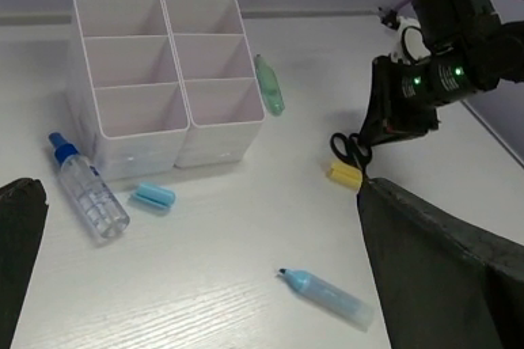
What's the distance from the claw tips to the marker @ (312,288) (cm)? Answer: 41.3 centimeters.
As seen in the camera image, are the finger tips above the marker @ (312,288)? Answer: Yes.
